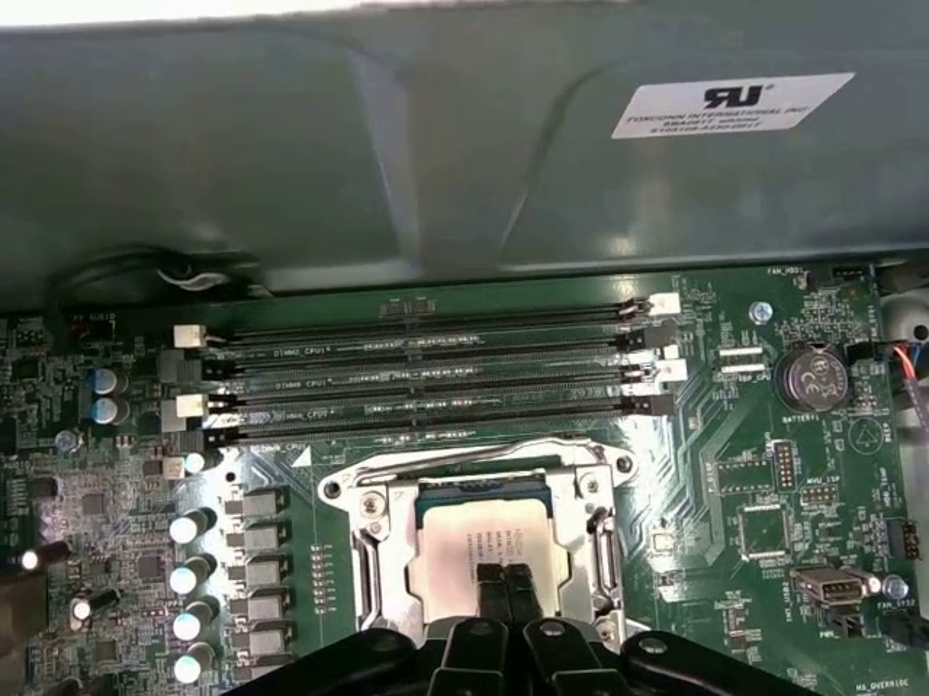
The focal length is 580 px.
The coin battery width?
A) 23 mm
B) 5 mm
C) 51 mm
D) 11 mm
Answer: A) 23 mm
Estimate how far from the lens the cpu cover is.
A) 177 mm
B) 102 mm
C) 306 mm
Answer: A) 177 mm
